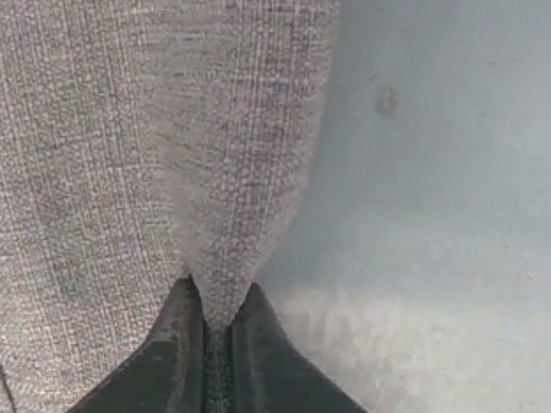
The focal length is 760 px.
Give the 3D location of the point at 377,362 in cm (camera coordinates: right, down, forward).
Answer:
(2.1, 3.2, 15.9)

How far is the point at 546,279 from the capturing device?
5.95 inches

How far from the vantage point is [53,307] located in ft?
0.493

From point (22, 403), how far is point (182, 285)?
4.8 cm

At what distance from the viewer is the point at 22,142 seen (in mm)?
138

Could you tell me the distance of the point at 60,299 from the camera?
5.88 inches

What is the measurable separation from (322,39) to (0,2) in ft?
0.182

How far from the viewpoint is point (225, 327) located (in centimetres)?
11.7

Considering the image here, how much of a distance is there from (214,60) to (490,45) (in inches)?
1.89

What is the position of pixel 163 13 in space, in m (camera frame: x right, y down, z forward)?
(-0.020, -0.033, 0.130)

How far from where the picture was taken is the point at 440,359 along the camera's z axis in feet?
0.519

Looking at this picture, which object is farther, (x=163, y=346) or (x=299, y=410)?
(x=163, y=346)

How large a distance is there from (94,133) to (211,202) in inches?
1.00

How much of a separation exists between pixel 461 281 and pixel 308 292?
0.030 meters

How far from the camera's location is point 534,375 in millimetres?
159

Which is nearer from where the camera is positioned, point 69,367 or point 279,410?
point 279,410

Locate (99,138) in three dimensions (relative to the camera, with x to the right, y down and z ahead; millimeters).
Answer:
(-32, -12, 138)

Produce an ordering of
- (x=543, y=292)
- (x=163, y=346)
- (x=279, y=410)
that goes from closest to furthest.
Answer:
(x=279, y=410)
(x=163, y=346)
(x=543, y=292)

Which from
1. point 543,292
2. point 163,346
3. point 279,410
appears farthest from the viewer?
point 543,292

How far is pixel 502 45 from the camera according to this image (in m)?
0.135

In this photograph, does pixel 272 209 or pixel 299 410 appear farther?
pixel 272 209

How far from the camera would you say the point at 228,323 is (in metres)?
0.119
